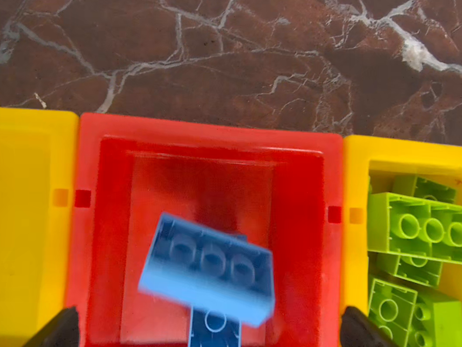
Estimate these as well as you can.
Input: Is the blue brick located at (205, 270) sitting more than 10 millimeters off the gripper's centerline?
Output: yes
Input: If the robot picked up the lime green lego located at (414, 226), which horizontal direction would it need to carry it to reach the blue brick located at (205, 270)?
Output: left
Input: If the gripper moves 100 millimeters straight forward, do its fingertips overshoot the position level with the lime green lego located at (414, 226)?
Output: yes
